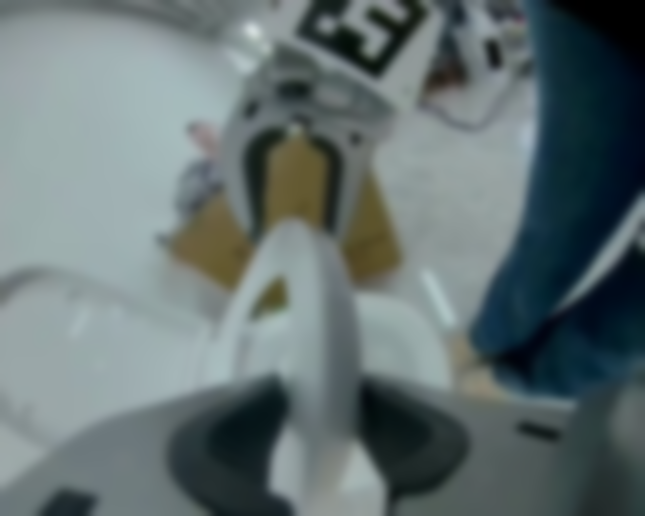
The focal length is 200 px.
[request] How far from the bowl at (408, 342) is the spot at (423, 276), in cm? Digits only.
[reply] 59.1
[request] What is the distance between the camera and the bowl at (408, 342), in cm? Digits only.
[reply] 26.9
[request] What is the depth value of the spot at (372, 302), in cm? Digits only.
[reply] 33.8
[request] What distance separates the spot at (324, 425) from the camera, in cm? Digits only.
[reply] 6.2
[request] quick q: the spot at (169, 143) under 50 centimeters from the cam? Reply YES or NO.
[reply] NO
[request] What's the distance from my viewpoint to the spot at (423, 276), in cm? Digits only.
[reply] 77.9
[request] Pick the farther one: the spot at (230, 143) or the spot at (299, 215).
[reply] spot at (299, 215)
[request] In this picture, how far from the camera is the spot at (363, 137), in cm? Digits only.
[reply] 13.1
